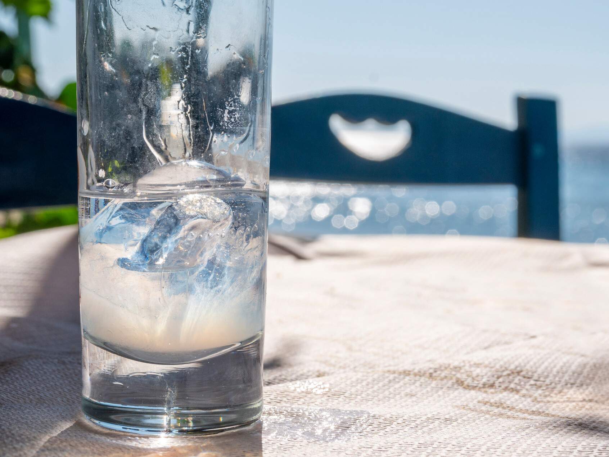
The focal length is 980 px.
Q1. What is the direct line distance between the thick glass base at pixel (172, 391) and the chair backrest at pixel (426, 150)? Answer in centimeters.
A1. 50.3

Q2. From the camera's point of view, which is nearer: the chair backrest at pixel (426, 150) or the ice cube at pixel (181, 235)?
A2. ice cube

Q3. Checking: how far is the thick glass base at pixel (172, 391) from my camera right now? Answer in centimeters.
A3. 28.4

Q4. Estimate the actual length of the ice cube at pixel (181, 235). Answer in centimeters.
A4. 3.4

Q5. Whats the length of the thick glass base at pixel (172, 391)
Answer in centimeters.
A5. 5.2

